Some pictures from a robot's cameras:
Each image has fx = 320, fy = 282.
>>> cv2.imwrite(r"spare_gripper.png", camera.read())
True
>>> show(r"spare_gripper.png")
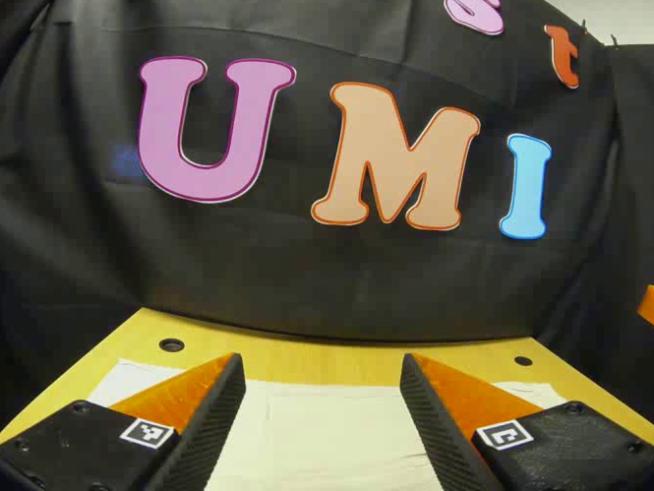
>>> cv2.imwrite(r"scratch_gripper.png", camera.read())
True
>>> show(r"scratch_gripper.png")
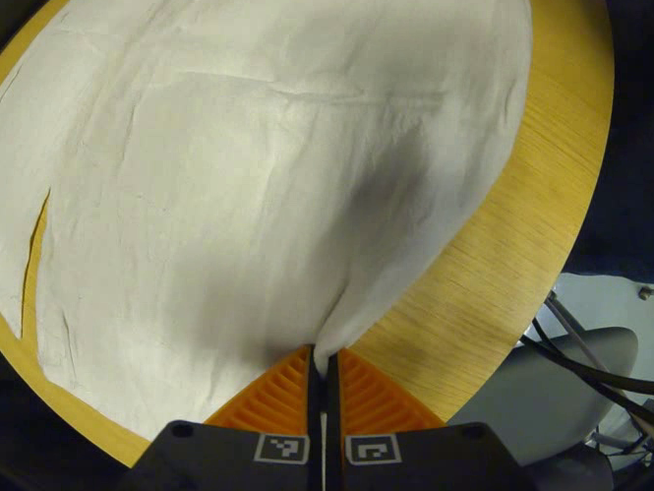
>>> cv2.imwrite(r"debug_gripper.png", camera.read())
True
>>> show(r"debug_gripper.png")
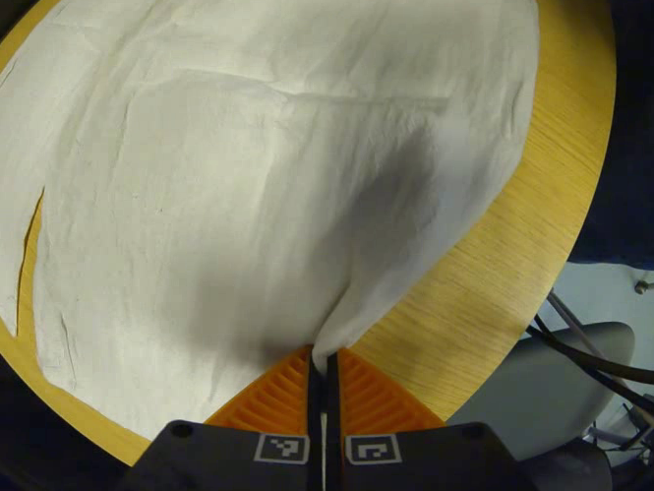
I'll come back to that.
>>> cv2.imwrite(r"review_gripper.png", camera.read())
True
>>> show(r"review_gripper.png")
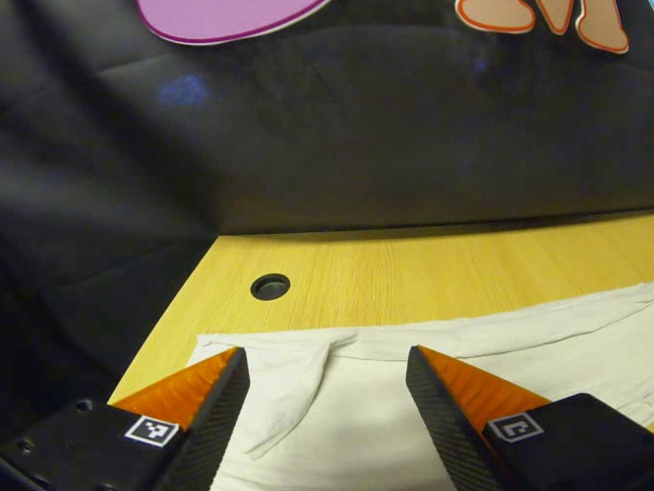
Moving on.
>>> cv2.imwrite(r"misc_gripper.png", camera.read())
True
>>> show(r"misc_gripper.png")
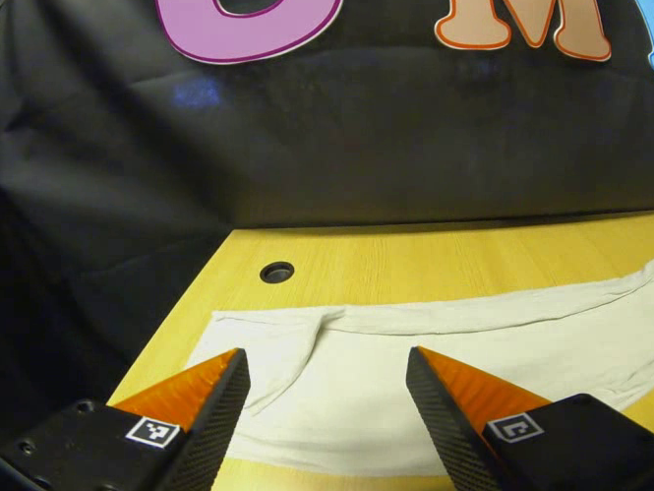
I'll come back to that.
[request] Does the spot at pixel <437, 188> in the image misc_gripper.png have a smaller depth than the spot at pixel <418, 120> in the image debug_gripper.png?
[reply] no
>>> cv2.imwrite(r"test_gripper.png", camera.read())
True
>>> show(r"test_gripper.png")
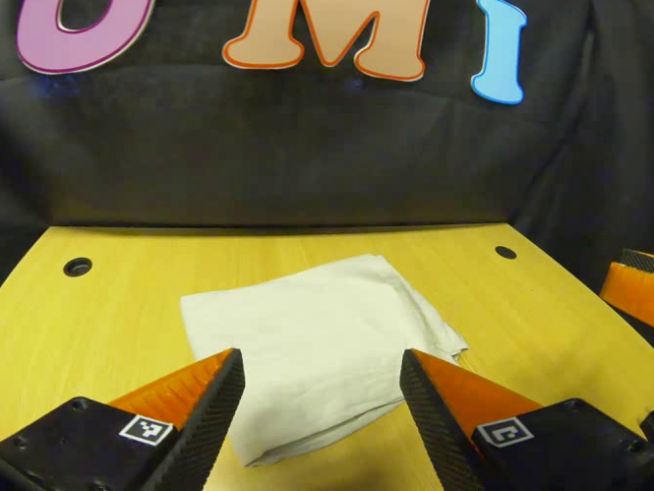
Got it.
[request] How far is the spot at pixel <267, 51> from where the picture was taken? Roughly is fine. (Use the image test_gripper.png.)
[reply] about 32 centimeters
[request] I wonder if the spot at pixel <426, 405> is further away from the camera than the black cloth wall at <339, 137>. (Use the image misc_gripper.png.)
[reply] no
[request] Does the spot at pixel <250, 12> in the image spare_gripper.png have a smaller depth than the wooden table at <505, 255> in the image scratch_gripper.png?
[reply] no
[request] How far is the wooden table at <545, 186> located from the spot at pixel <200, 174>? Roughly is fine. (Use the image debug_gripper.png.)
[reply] about 15 centimeters
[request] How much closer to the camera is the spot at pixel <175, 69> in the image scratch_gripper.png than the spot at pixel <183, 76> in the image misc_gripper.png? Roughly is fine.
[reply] 18 centimeters
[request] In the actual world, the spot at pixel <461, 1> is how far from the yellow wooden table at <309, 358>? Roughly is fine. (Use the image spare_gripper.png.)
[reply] about 93 centimeters
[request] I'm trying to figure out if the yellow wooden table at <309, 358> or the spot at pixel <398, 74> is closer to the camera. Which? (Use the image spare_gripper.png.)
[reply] the spot at pixel <398, 74>
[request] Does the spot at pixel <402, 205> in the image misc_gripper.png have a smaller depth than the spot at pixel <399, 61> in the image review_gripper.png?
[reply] no
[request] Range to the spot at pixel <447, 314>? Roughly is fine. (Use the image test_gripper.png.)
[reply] about 44 centimeters
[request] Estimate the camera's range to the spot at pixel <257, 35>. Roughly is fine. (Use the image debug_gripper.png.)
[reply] about 12 centimeters
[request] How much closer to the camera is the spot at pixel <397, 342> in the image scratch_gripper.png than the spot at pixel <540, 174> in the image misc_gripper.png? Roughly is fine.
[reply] 22 centimeters
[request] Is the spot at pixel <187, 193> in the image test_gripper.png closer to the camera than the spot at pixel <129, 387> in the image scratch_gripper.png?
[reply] no
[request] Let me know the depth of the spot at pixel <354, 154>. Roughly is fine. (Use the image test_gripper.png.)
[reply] about 47 centimeters
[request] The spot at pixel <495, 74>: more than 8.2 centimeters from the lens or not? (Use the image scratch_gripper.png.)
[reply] yes
